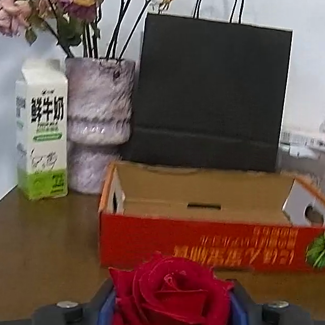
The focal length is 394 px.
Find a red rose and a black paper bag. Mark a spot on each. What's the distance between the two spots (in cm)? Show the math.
Red rose: at (170, 314), depth ≈ 12.0 cm
Black paper bag: at (212, 92), depth ≈ 64.5 cm
Offset in the image plane ≈ 21.4 cm
Depth offset = 64.5 - 12.0 = 52.5 cm
Distance = sqrt(offset in the image plane^2 + depth offset^2) = sqrt(21.4^2 + 52.5^2) = 56.7 cm
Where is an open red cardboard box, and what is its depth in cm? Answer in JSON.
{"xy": [223, 243], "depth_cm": 46.0}
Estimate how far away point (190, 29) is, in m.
0.618
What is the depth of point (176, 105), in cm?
65.3
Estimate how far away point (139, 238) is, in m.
0.449
